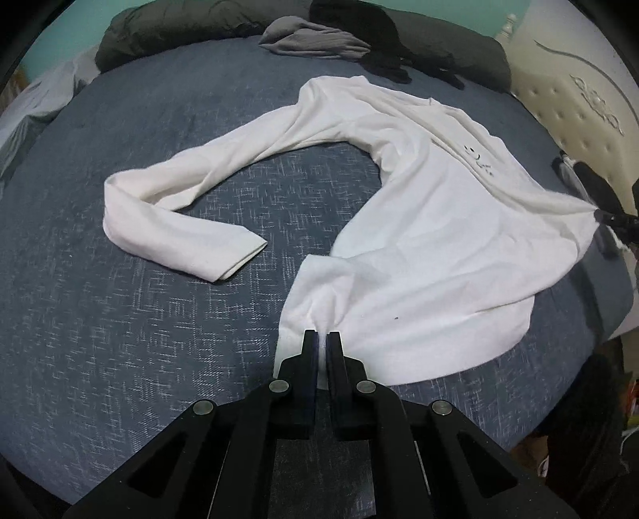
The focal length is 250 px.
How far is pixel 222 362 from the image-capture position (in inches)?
6.54

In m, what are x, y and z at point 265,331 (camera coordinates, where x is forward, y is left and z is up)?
(0.183, 0.042, -0.046)

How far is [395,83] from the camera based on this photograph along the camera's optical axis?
0.47 meters

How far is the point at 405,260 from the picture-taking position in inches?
8.37

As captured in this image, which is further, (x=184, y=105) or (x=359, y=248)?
(x=184, y=105)

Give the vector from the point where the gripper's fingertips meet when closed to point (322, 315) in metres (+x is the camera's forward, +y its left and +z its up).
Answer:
(0.047, -0.002, 0.003)

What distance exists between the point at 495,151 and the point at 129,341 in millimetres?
653

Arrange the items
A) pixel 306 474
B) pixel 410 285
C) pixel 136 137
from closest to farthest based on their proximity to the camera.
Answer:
pixel 306 474
pixel 410 285
pixel 136 137

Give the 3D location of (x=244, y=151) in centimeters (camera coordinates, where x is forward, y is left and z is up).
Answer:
(24.1, 8.4, 13.3)

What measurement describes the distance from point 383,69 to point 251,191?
1.864ft

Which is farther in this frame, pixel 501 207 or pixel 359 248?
pixel 501 207

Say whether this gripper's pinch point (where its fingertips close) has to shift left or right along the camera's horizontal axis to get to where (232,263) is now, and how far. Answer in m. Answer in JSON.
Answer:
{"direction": "left", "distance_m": 0.070}

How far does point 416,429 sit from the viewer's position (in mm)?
62

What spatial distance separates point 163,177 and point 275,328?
188 millimetres

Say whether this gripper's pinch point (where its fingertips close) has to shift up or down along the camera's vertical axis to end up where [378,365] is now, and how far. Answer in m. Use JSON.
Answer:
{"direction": "down", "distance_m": 0.033}

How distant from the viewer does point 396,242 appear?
8.88 inches

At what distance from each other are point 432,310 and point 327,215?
135mm

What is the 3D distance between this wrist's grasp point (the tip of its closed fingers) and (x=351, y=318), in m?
0.06

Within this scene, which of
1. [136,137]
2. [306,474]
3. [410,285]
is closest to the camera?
[306,474]

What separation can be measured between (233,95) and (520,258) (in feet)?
1.72

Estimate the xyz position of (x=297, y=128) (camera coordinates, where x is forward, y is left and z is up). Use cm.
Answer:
(27.4, 2.9, 18.2)

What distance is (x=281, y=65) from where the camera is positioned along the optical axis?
16.50 inches

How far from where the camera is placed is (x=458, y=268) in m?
0.22

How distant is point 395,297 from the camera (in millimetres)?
189

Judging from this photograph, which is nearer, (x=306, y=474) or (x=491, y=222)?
(x=306, y=474)

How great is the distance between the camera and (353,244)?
21.7 cm

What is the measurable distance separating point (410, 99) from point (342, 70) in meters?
0.18
